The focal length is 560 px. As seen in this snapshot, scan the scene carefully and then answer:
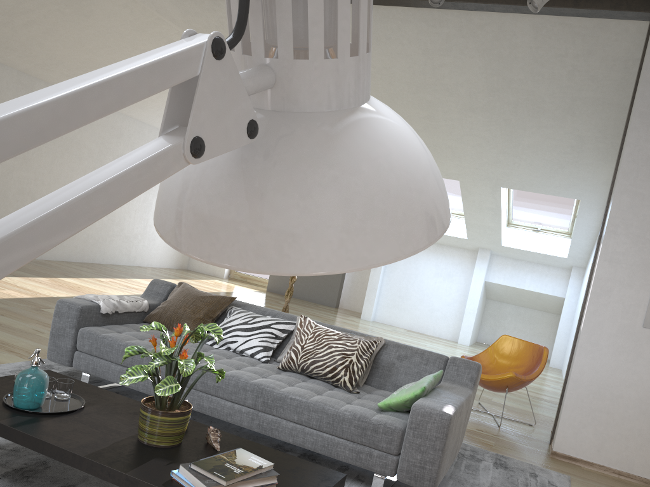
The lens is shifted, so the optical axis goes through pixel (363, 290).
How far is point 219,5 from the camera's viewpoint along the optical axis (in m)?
6.16

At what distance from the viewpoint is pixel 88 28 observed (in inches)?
294

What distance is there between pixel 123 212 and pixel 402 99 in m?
6.51

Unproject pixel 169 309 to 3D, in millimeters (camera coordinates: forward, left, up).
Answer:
(3871, 1339, -130)

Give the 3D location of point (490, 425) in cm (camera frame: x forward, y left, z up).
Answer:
(479, -108, -115)

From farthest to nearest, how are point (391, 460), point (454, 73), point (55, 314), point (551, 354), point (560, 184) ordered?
point (551, 354) > point (560, 184) > point (454, 73) > point (55, 314) > point (391, 460)

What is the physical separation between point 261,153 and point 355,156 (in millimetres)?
41

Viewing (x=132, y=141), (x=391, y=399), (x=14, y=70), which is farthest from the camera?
(x=132, y=141)

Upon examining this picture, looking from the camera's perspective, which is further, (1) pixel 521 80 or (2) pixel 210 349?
(1) pixel 521 80

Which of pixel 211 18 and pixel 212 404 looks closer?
pixel 212 404

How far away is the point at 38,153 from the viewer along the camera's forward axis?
8809mm

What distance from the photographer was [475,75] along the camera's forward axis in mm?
5908

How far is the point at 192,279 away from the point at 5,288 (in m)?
4.96

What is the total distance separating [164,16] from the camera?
665 centimetres

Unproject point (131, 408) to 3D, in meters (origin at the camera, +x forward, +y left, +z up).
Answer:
(2.48, 1.02, -0.52)

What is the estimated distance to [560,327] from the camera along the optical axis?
9.34 meters

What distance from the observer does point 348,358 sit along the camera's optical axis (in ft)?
10.8

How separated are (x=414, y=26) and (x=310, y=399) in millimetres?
4181

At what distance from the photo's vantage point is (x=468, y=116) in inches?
259

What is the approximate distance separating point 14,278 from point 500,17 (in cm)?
636

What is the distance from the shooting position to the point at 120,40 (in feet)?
25.7

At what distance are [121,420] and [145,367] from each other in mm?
317

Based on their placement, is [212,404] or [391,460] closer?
[391,460]
